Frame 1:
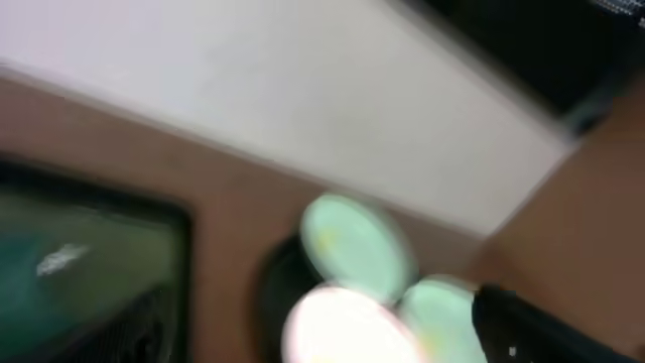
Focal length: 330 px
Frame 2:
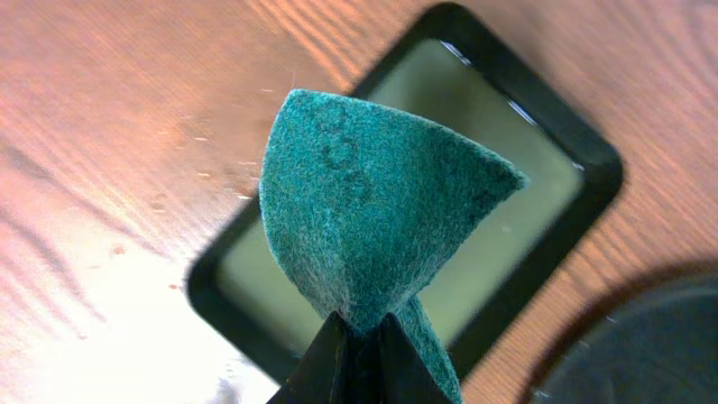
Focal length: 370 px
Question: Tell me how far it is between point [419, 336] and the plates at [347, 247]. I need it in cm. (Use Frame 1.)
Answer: 15.4 centimetres

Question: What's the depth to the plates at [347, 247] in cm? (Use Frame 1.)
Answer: 49.5 centimetres

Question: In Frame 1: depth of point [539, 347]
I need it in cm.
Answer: 6.7 centimetres

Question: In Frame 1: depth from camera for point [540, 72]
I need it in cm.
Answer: 70.5 centimetres

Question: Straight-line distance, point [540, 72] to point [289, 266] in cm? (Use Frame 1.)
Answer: 68.6 centimetres

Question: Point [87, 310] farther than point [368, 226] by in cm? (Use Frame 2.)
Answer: 17.8 centimetres

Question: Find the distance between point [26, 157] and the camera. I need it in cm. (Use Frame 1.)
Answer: 34.1 centimetres

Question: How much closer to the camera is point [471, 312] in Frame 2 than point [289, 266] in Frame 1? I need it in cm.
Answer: 12.7 centimetres

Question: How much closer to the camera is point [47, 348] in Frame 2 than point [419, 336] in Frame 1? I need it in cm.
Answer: 15.9 centimetres

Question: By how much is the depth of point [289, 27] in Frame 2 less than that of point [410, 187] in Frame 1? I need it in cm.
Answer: 55.8 centimetres

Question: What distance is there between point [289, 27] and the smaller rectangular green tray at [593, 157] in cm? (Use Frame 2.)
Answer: 25.1 centimetres

